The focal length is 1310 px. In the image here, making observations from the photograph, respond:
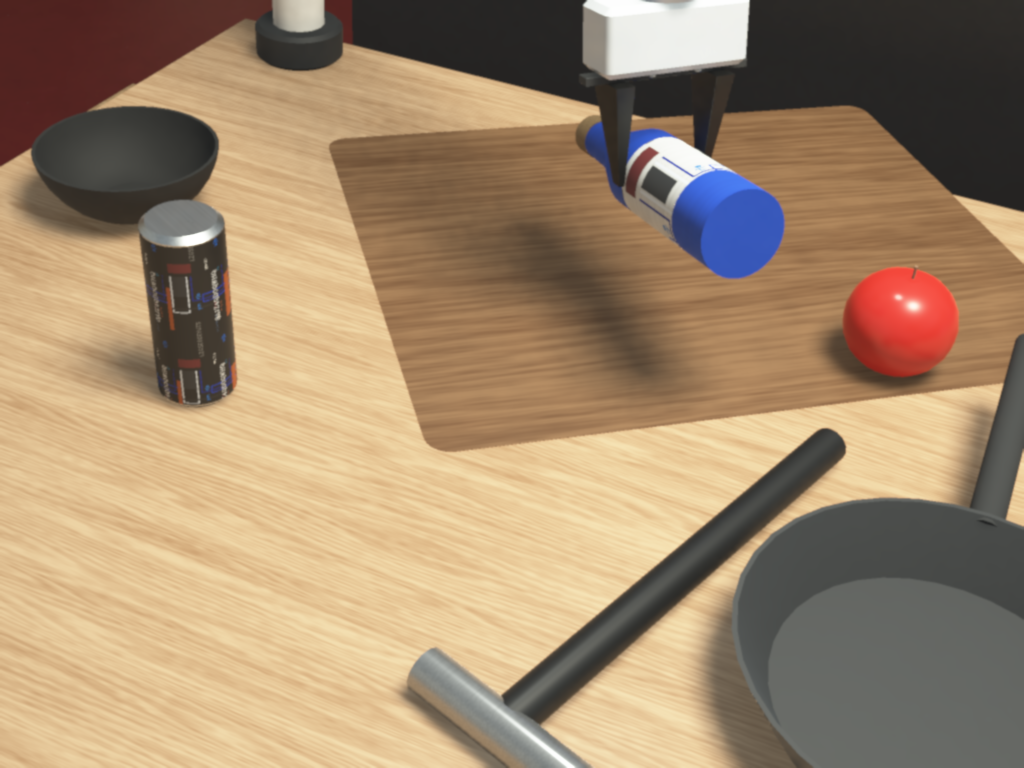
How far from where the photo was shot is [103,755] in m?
0.663

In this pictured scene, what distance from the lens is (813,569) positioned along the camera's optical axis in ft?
2.546

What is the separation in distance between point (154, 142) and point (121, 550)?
1.526ft

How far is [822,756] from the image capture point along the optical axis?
27.02 inches

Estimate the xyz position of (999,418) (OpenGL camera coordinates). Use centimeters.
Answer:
(31.2, -2.2, -84.0)

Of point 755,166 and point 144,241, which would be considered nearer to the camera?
point 144,241

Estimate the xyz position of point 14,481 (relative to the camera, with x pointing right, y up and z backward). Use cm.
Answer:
(-31.0, -6.1, -81.7)

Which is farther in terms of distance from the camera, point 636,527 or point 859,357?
point 859,357

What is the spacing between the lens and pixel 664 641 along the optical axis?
747 mm

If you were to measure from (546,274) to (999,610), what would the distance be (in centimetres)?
43.3

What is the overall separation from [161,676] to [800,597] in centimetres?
36.5

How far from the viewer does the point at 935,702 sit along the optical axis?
720 mm

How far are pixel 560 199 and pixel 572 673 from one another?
544mm

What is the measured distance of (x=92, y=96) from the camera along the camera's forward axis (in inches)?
107.16

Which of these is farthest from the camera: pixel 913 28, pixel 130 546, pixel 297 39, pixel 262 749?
pixel 913 28

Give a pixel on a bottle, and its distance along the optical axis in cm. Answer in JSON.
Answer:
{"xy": [692, 200], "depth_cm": 83.2}

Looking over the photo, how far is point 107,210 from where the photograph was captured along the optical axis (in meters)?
1.016

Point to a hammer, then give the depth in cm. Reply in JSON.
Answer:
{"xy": [613, 626], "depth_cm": 72.1}

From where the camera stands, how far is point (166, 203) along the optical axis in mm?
834
